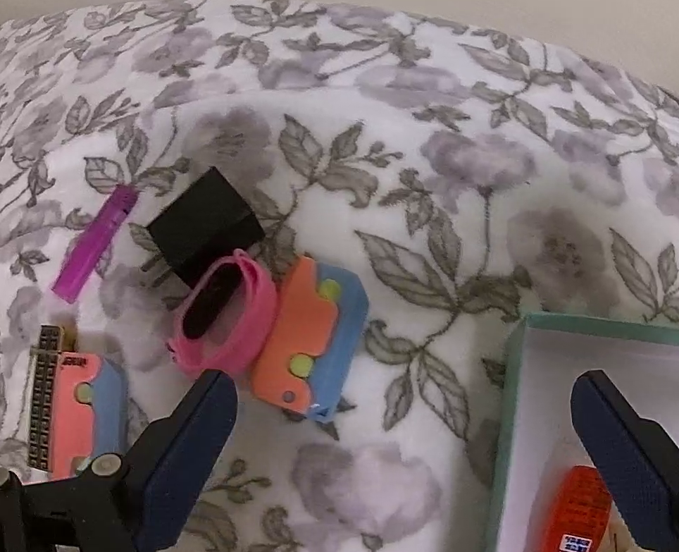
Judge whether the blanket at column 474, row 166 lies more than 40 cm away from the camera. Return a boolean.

false

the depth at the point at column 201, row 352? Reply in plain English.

Maybe 20.7 cm.

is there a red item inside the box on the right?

yes, there's a red item in the box.

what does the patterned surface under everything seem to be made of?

soft fabric

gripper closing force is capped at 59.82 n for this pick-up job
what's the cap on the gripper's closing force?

the closing force is capped at 59.82 n.

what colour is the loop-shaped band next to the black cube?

pink

